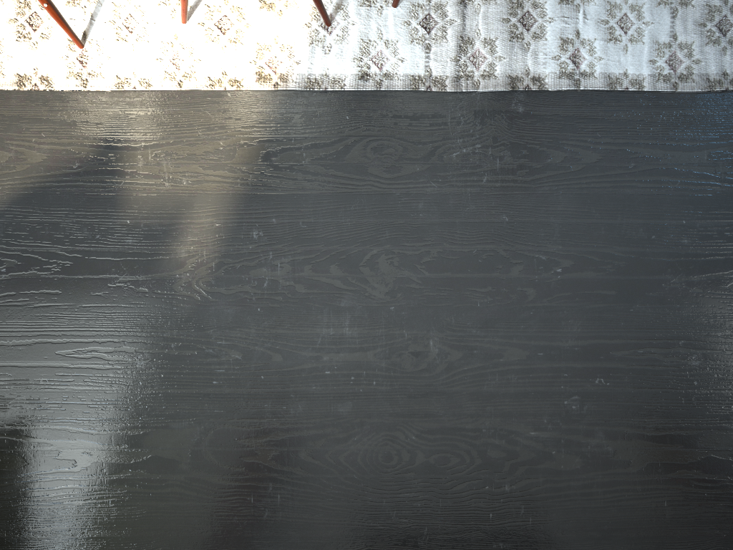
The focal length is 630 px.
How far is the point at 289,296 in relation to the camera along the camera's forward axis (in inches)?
67.5

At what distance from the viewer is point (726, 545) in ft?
5.62

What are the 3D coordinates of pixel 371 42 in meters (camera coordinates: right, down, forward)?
(0.01, -0.62, 1.71)

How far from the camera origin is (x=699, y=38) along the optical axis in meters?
1.70

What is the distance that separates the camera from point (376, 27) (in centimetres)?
171

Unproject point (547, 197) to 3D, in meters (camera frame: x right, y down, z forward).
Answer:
(0.49, -0.21, 1.71)

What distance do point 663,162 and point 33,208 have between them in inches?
67.2

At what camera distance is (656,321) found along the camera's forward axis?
1713 mm

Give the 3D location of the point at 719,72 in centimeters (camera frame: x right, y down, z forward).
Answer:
(95, -54, 171)

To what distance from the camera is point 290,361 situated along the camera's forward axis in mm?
1713

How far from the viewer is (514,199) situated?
67.5 inches

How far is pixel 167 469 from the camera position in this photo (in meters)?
1.71

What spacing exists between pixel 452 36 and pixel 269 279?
819mm

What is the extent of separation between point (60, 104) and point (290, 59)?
63 cm

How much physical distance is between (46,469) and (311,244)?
3.07 feet

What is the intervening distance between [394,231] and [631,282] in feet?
2.14

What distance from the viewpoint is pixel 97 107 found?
1.71m

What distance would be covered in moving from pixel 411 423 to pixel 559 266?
0.58 m
